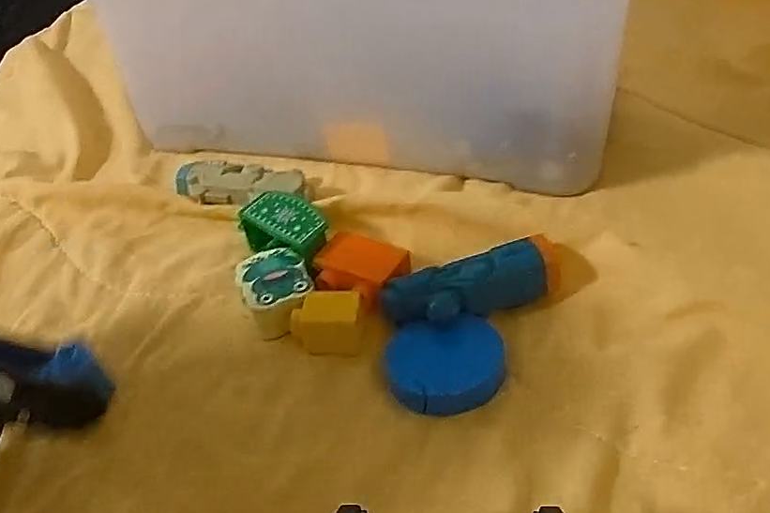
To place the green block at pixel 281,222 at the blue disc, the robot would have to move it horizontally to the right in the image.
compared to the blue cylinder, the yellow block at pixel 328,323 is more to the left in this shot.
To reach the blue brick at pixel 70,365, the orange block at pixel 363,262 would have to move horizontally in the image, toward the left.
